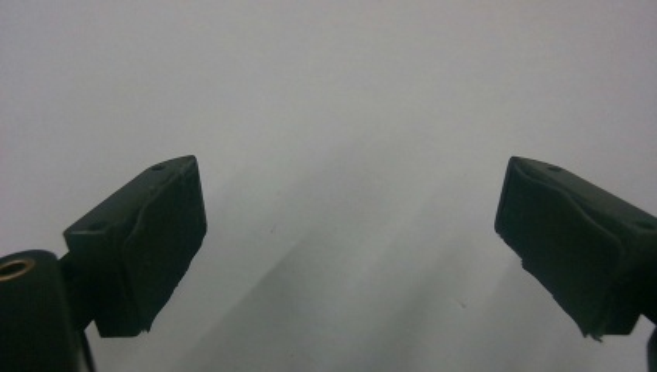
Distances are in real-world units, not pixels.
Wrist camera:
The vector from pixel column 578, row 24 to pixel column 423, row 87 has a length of 4.8 in.
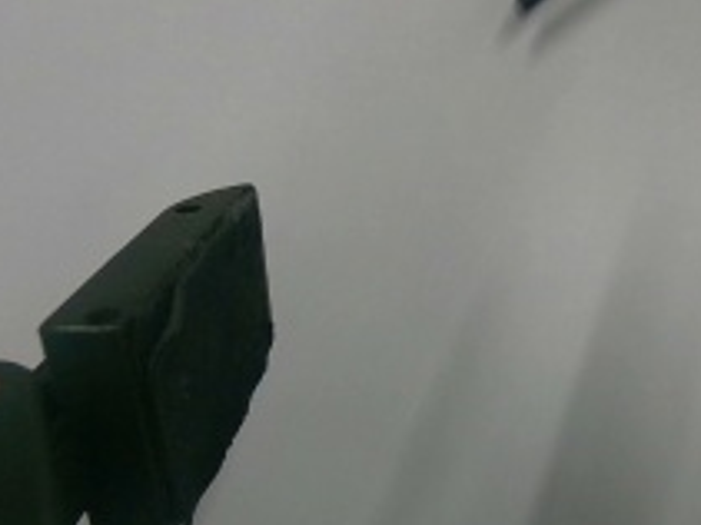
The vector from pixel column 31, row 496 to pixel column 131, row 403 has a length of 0.6 in.
